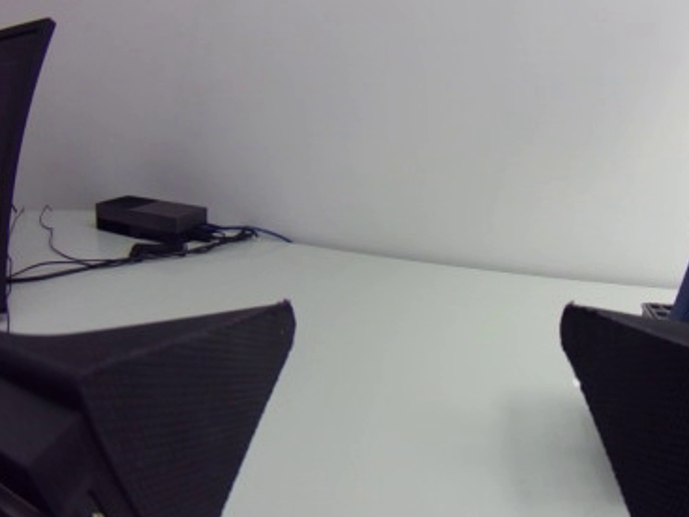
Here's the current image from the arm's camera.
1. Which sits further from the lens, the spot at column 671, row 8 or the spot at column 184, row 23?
The spot at column 184, row 23.
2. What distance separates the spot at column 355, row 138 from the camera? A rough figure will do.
Approximately 782 mm.
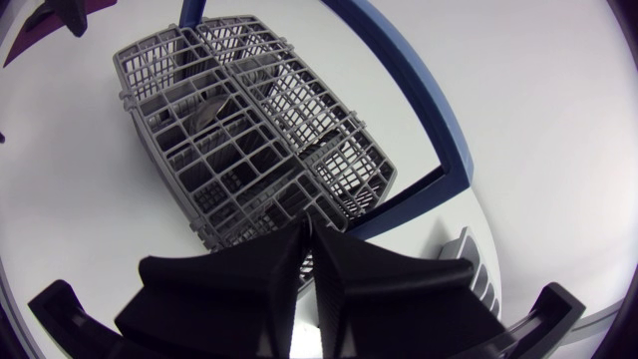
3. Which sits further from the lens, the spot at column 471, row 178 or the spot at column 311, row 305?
The spot at column 311, row 305.
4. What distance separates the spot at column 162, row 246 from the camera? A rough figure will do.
Approximately 180 mm.
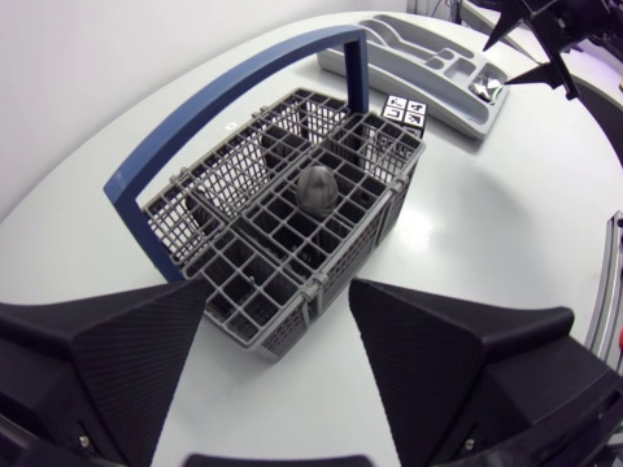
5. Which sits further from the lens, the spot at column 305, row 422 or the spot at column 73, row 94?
The spot at column 73, row 94.
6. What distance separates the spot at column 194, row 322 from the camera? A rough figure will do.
Approximately 90 mm.
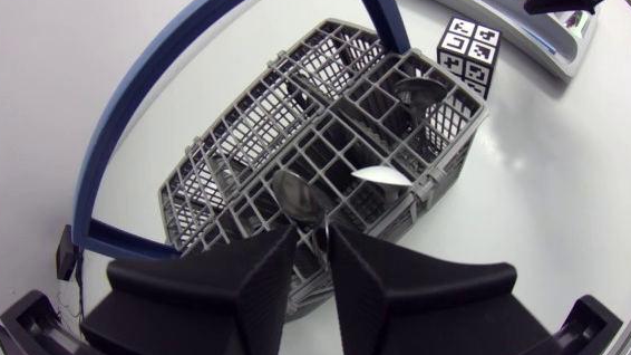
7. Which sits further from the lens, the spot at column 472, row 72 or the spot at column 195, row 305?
The spot at column 472, row 72.
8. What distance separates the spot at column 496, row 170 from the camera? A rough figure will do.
Approximately 199 mm.
